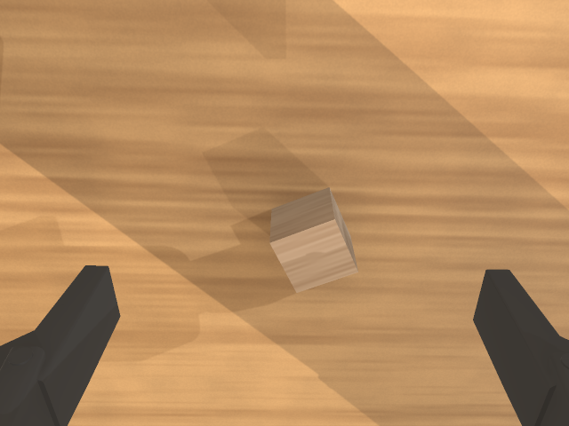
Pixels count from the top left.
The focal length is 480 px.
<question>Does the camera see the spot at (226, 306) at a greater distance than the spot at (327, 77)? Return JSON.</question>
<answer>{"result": true}</answer>
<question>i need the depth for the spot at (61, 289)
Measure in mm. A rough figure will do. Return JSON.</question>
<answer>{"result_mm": 209}</answer>
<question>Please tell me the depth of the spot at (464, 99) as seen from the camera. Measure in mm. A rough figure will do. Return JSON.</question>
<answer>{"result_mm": 166}</answer>
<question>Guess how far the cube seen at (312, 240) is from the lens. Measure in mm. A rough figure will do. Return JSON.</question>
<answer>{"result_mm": 167}</answer>
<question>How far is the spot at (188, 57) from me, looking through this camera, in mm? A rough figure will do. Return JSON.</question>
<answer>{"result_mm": 160}</answer>
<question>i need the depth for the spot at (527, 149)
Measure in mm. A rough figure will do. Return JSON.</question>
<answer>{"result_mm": 175}</answer>
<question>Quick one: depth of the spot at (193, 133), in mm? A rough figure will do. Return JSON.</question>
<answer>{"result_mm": 173}</answer>
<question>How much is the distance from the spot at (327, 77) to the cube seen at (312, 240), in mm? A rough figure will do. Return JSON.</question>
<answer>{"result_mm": 57}</answer>
